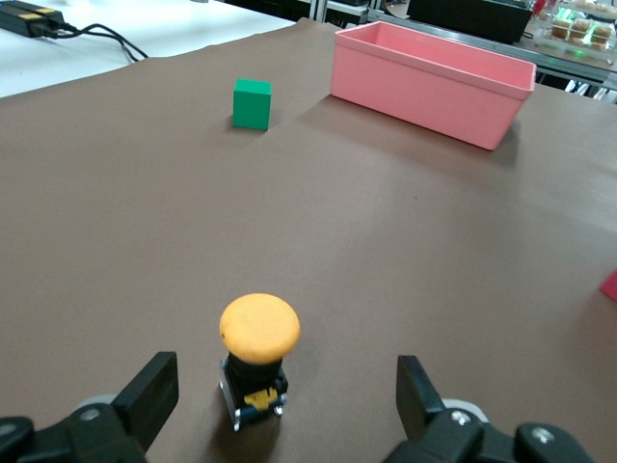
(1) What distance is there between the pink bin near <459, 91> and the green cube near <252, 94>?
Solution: Best guess: 31.2 cm.
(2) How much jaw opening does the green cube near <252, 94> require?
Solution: Probably around 4.8 cm.
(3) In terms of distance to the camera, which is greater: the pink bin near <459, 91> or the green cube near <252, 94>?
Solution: It would be the pink bin.
